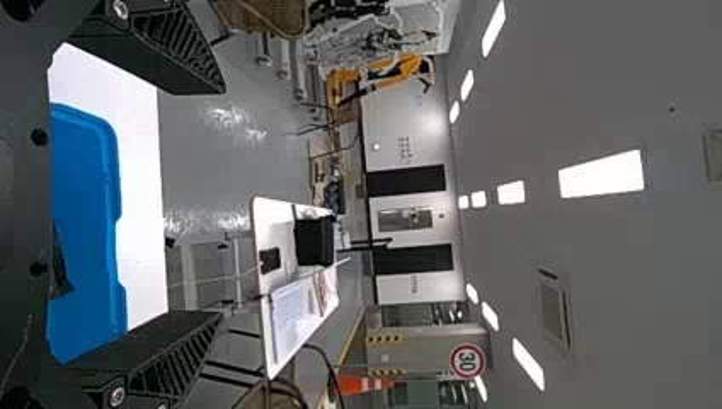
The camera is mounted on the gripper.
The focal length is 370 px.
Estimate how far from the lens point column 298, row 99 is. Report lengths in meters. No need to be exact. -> I'd estimate 4.44 meters.
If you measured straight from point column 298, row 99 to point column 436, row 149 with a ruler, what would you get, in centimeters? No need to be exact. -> 535 centimeters
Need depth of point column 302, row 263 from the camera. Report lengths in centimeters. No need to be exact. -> Estimated at 157 centimeters.
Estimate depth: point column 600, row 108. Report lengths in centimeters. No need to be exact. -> It's roughly 275 centimeters from the lens.
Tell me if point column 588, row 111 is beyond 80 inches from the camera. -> yes
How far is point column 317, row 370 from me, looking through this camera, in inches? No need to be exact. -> It's roughly 174 inches from the lens.
